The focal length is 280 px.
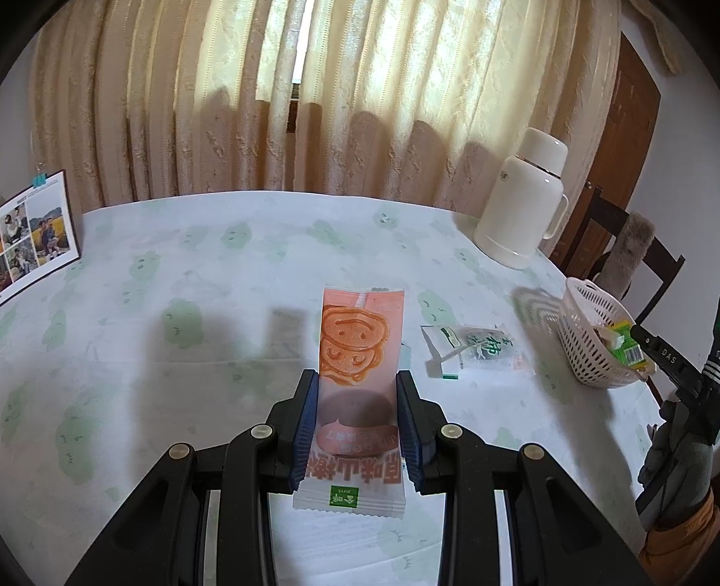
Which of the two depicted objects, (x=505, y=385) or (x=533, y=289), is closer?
(x=505, y=385)

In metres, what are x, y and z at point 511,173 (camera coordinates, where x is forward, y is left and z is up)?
(0.378, -0.243, 0.195)

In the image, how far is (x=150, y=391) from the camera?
170 mm

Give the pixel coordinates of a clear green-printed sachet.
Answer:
[473, 348]

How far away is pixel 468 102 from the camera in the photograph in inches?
27.93

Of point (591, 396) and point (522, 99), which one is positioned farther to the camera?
point (522, 99)

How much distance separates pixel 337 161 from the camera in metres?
0.755

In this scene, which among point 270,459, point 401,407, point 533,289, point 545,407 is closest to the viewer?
point 270,459

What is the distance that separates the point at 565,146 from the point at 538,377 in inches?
14.60

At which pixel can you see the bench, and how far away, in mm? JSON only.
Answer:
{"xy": [176, 361], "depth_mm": 198}

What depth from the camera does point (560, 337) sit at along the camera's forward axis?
0.308 m

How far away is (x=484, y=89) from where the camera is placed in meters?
0.735

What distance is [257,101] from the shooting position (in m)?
0.607

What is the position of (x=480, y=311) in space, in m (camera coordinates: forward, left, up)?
(0.327, -0.150, -0.022)

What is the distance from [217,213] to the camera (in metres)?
0.371

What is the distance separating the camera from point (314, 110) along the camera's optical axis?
0.708 meters

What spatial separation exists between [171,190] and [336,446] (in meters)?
0.891

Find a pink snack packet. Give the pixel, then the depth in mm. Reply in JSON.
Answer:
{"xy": [357, 389], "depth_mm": 109}

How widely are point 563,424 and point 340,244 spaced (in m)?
0.356

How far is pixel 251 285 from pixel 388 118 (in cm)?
75.0
